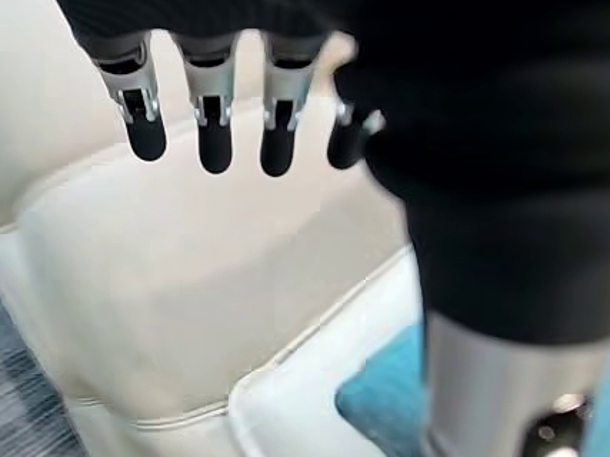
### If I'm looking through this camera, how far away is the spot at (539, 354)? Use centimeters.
6.4 centimetres

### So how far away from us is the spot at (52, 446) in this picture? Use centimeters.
55.1 centimetres

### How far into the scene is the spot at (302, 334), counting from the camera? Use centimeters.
31.1 centimetres

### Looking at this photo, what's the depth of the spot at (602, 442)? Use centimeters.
22.7 centimetres

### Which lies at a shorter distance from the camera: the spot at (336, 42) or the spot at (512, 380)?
the spot at (512, 380)

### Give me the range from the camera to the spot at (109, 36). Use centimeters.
9.2 centimetres

